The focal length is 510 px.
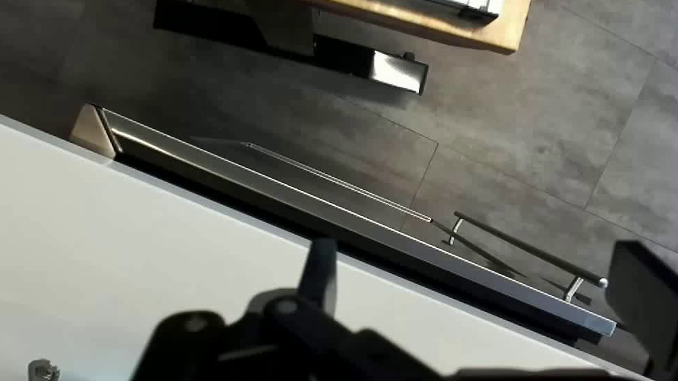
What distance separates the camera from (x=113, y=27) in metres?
1.30

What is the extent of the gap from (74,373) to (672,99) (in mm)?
1439

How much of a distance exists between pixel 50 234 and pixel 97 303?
2.90 inches

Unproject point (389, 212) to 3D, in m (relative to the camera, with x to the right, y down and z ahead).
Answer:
(0.133, 0.057, 1.317)

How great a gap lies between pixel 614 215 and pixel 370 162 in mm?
668

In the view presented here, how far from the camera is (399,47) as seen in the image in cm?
127.9

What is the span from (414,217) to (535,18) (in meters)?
0.59

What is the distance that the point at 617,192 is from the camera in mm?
1303

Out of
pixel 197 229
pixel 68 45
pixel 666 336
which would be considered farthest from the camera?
pixel 68 45

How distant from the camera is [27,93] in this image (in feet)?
4.27

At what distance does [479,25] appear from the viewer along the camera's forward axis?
2.152ft

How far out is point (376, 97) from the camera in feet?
4.29

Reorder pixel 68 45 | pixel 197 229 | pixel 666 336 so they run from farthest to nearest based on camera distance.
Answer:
1. pixel 68 45
2. pixel 197 229
3. pixel 666 336

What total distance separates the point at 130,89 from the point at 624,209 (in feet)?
4.30

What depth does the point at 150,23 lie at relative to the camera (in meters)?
1.30

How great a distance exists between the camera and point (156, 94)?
1306mm

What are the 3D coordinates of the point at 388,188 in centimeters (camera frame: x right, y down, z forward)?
(13.0, -0.4, 132.5)

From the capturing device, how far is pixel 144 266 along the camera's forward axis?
47.5 centimetres

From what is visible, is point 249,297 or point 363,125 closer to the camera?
point 249,297

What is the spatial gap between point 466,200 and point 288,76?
558 millimetres

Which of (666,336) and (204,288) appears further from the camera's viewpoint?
(204,288)

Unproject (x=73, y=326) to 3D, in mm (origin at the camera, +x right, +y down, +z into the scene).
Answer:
(-242, 126, 478)

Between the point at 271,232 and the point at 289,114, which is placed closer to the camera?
the point at 271,232
